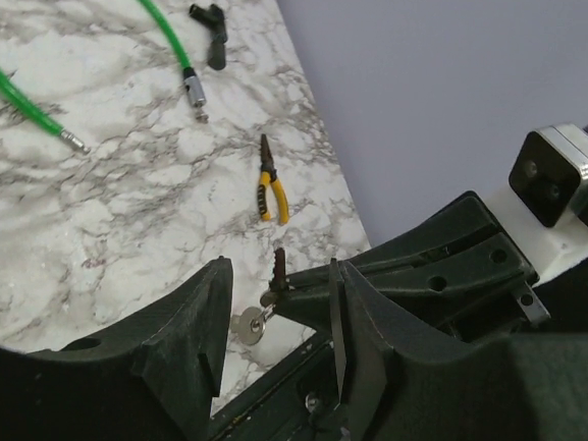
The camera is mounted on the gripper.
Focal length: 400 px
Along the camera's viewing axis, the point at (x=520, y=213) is 21.8 centimeters out.
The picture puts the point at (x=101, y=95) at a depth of 47.6 centimeters.
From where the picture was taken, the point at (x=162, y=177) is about 50.9 centimeters away.
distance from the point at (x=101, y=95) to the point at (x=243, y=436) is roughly 44.5 centimeters
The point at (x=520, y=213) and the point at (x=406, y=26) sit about 67.0 centimeters from each other.
